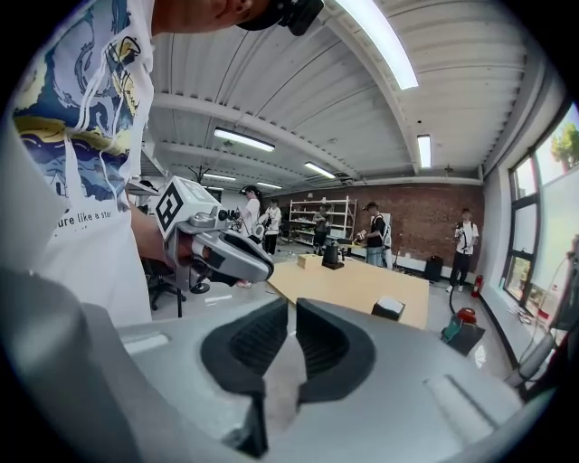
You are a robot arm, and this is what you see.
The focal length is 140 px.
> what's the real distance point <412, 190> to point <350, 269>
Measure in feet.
12.8
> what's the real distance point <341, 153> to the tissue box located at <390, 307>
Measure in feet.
11.9
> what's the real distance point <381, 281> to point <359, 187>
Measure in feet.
14.5
